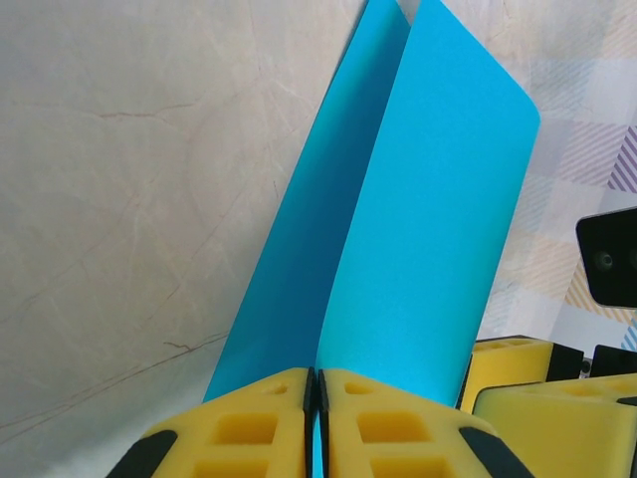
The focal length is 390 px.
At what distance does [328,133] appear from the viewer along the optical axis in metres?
0.101

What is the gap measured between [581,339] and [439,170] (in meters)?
0.586

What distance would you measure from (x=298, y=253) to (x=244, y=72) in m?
0.045

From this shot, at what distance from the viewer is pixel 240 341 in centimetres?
10.0

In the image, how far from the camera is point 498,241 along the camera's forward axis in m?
0.150

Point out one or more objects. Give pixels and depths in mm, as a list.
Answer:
- marbled table (119, 200): 70 mm
- paper (417, 229): 119 mm

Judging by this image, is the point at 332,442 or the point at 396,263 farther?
the point at 396,263

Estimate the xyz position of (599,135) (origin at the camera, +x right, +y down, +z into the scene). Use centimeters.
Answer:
(27.3, -9.9, 36.8)

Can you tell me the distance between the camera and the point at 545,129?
23.8 centimetres

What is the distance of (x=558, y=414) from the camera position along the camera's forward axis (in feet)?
0.348

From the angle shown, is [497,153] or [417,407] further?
[497,153]

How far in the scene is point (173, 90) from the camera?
71 millimetres

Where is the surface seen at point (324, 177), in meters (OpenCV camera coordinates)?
(0.003, -0.016, 0.102)

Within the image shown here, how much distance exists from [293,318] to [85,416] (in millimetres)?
50

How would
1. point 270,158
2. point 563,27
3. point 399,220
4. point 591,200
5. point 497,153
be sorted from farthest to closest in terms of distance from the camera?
point 591,200 > point 563,27 > point 497,153 > point 399,220 > point 270,158

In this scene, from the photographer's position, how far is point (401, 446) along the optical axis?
5.8cm

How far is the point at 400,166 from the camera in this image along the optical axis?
11.1cm

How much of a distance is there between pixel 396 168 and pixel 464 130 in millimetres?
35
